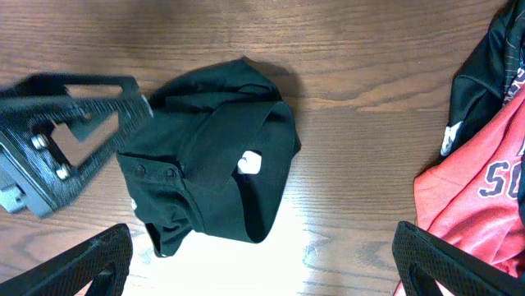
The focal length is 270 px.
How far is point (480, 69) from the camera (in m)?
0.319
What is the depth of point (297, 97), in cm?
35.4
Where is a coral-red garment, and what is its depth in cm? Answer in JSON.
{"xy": [465, 190], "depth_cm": 33.3}
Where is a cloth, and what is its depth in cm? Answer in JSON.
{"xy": [223, 114], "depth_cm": 30.8}
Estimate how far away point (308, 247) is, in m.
0.381
